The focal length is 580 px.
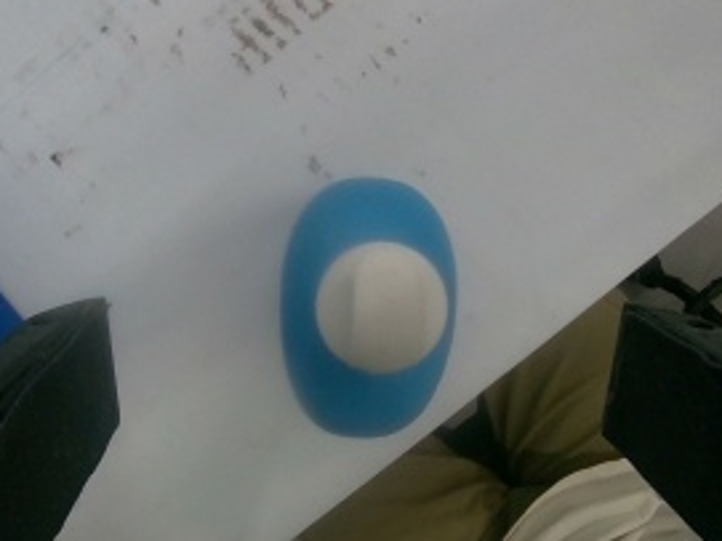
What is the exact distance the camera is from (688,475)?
0.083 meters

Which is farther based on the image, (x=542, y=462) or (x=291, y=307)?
(x=542, y=462)

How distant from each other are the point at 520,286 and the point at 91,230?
24.7cm

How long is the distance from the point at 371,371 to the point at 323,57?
8.91 inches

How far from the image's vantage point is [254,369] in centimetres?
33.1

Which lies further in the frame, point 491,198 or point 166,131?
point 491,198

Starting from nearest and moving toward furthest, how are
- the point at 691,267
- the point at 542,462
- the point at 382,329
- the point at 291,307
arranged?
the point at 382,329 → the point at 291,307 → the point at 542,462 → the point at 691,267

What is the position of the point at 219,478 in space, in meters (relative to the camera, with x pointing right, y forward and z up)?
(-0.084, 0.333, -0.124)

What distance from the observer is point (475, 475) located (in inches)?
19.47

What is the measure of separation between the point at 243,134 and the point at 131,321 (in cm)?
12.4

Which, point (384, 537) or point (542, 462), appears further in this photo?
point (542, 462)

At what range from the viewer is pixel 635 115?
0.342m

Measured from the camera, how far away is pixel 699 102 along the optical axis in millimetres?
346

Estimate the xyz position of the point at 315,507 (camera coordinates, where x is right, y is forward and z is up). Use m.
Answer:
(-0.028, 0.341, -0.142)

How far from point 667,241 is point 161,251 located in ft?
0.951

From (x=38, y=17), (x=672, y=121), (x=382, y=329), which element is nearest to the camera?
(x=382, y=329)

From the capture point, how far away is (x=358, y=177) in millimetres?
329

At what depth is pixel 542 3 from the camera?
1.090ft

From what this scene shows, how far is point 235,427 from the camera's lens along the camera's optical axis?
0.332 m

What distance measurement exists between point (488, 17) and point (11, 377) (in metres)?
0.324

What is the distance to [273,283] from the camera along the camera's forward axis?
328mm

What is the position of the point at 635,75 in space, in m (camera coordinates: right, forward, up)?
(0.151, 0.341, 0.108)

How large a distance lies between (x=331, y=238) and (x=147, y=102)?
0.210 m
